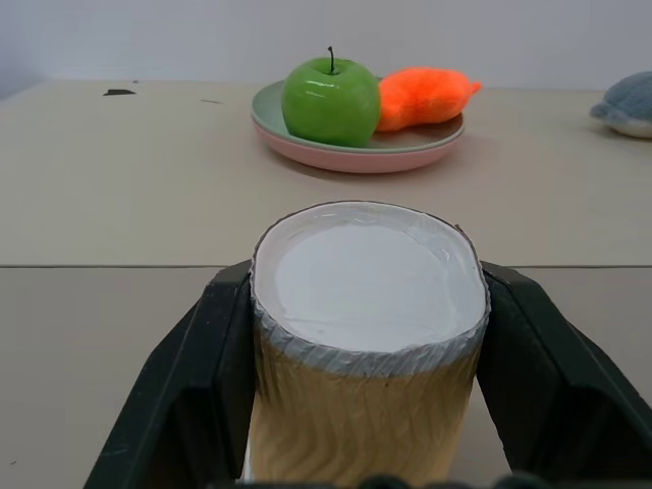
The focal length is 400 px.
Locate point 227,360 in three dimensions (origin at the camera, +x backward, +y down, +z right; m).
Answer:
(-0.063, 0.018, -0.015)

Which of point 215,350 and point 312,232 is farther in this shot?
point 312,232

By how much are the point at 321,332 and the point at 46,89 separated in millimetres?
631

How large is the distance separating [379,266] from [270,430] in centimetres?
4.2

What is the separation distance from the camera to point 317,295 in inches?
3.20

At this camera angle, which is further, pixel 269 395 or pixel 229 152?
pixel 229 152

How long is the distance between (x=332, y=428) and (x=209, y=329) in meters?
0.029

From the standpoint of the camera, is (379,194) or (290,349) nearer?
(290,349)

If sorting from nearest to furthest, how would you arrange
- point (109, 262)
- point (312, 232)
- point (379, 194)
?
1. point (312, 232)
2. point (109, 262)
3. point (379, 194)

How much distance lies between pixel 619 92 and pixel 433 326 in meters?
0.467

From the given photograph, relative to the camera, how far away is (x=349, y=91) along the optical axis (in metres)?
0.295

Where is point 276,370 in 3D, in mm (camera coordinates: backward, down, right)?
(-75, 23, -9)

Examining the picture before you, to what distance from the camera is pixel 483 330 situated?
7.7 cm

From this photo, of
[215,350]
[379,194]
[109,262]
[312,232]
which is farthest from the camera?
[379,194]

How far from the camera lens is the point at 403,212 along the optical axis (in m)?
0.106

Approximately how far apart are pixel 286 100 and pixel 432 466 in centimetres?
27.1

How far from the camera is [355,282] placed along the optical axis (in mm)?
87

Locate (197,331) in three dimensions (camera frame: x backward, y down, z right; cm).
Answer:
(-6.8, 1.4, -2.2)

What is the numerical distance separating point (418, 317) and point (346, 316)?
0.014 meters

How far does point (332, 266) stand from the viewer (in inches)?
3.62

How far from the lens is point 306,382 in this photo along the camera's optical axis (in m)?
0.072

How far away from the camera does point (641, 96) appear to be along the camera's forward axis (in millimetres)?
394

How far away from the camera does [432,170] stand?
13.14 inches
